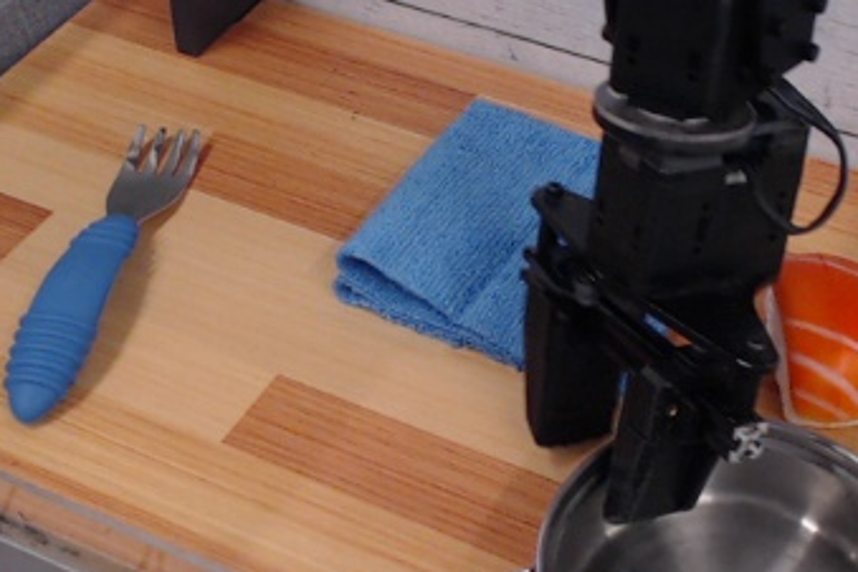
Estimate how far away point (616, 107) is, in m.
0.368
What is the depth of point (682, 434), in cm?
38.7
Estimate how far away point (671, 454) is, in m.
0.403
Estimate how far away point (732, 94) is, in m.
0.373
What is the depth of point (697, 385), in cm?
38.1
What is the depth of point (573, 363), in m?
0.431
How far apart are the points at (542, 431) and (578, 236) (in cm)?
6.2
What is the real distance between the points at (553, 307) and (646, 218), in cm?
5.2
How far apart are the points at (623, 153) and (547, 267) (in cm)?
5.4
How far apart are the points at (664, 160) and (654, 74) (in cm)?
2.1
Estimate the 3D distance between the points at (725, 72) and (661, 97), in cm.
1.6
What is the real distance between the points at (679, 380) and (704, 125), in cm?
6.3
